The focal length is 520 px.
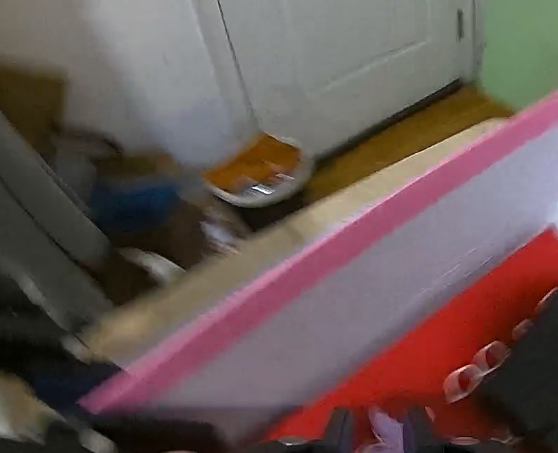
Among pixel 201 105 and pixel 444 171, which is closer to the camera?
pixel 444 171

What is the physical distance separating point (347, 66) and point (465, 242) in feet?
4.251

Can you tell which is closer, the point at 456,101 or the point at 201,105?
the point at 201,105

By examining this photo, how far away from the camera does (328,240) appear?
176 millimetres

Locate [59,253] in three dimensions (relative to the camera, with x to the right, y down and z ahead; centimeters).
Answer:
(-38.8, 3.5, 86.1)

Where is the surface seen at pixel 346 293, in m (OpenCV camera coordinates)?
(0.025, 0.025, 0.191)

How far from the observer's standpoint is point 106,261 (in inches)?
37.43

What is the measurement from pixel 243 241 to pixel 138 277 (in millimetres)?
291

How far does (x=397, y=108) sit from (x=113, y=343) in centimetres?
145.1

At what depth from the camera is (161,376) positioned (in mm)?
160

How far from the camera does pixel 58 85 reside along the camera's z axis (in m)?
0.961

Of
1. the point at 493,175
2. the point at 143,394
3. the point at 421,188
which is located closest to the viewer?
the point at 143,394

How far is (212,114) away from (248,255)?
1.019 m

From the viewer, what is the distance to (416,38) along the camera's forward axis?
1499mm

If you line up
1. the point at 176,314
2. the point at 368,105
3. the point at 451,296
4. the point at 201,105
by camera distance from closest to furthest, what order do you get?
the point at 451,296
the point at 176,314
the point at 201,105
the point at 368,105

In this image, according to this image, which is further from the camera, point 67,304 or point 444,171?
point 67,304

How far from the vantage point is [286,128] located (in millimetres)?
1439

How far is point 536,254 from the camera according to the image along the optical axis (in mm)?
248

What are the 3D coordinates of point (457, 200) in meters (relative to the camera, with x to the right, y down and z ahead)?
(0.071, -0.012, 0.203)

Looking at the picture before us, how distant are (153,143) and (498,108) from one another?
1.078 meters

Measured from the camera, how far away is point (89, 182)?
1.076 meters

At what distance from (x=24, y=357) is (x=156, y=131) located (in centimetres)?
114.8

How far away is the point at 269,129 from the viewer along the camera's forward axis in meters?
1.416
